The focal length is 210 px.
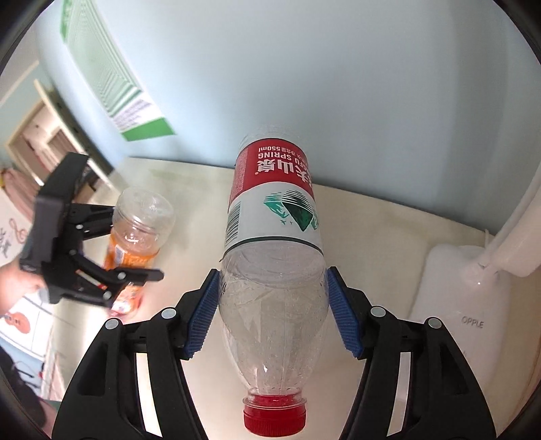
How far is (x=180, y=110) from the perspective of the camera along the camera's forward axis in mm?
315

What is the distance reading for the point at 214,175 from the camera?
0.35 meters

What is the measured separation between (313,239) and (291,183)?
4.0 centimetres

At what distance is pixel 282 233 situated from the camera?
4.38 inches

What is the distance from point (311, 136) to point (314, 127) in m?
0.01

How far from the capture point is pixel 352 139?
200mm

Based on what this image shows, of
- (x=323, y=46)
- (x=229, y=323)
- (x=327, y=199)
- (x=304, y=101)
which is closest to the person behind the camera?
(x=229, y=323)

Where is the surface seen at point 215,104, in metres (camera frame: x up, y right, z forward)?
(0.171, -0.085, 0.263)

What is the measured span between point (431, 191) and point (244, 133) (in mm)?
260

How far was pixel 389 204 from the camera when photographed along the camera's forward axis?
21.9 cm

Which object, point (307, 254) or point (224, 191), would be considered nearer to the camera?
point (307, 254)

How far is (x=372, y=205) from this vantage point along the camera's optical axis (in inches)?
8.85

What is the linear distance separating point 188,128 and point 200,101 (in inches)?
3.54

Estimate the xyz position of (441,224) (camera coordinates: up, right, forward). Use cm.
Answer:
(-0.4, 19.5, 18.4)

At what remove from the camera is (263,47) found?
0.16 metres

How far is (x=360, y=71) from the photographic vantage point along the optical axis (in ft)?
0.45

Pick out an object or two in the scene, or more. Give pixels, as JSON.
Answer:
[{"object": "water bottle", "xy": [274, 271]}]

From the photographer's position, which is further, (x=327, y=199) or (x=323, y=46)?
(x=327, y=199)
